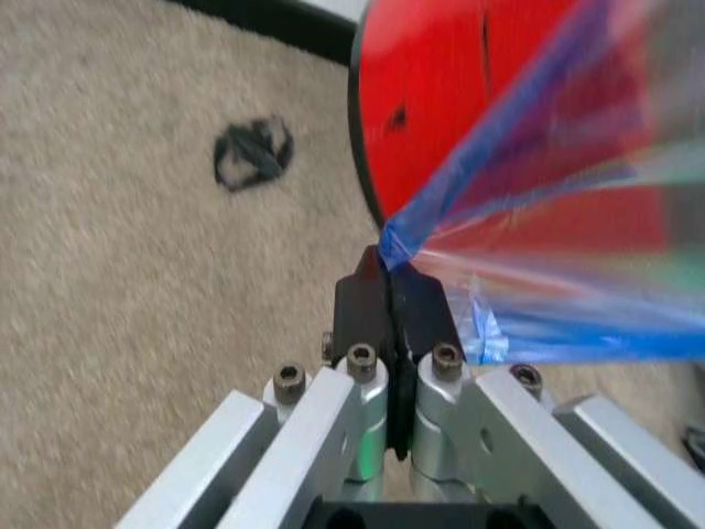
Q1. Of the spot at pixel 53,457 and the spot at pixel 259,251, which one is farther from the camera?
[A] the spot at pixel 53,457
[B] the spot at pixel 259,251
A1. B

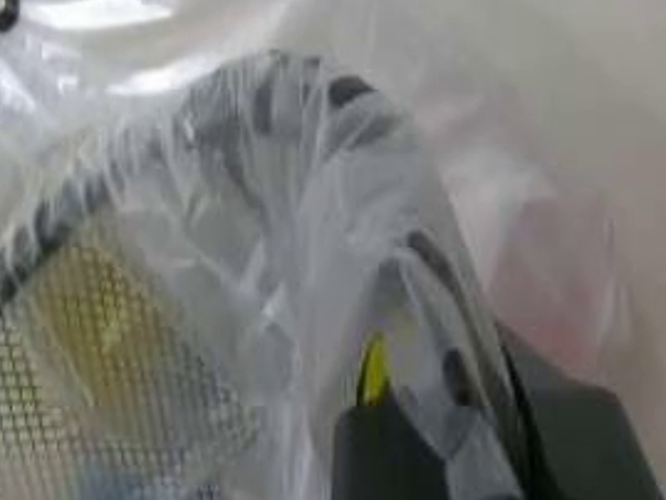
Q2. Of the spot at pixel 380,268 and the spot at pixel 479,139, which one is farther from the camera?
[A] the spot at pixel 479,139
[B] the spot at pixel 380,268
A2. A

